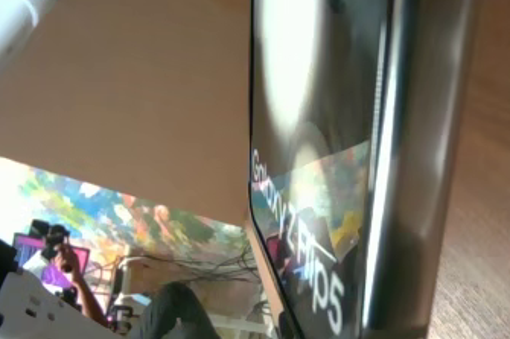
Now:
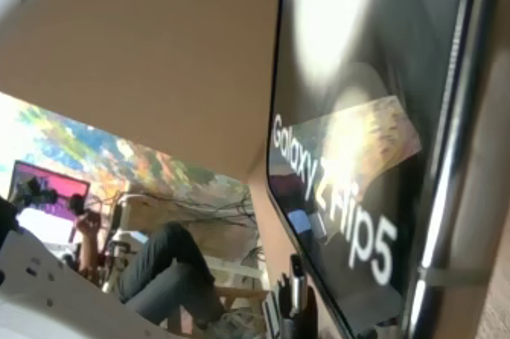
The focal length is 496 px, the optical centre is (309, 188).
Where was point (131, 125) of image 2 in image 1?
[127, 178]
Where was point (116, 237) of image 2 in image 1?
[118, 302]
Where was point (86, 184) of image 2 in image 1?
[85, 251]
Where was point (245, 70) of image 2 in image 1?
[234, 117]
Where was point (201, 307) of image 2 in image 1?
out of view
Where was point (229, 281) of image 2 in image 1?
out of view
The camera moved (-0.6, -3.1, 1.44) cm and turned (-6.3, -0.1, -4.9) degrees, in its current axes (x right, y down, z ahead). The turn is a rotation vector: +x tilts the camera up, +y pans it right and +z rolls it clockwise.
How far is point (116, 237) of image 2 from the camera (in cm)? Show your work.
Match in image 1: (118, 302)
Lens distortion: small
With the camera's turn undone = (118, 302) rotated by (6.3, 0.1, 4.9) degrees = (116, 230)
Parallax in y = 230 - 237 = -7 px, too small to triangulate
Estimated depth ≈ 221.9 cm
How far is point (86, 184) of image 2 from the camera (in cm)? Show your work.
Match in image 1: (85, 251)
Lens distortion: small
With the camera's turn undone = (85, 251) rotated by (6.3, 0.1, 4.9) degrees = (85, 177)
Parallax in y = 177 - 184 = -7 px, too small to triangulate
Estimated depth ≈ 244.6 cm
